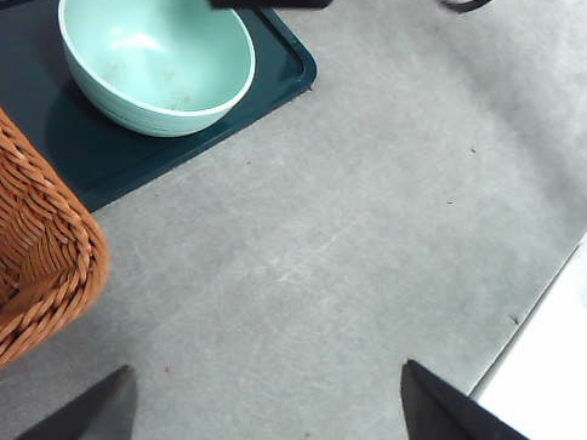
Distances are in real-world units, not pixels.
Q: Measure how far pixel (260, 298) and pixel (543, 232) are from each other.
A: ~29.4 cm
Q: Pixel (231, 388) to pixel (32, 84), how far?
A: ~22.9 cm
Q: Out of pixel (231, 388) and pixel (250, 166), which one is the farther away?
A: Pixel (250, 166)
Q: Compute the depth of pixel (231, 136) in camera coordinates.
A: ~40.6 cm
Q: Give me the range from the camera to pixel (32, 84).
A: ~35.2 cm
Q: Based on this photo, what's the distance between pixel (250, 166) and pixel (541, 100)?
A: ~36.9 cm
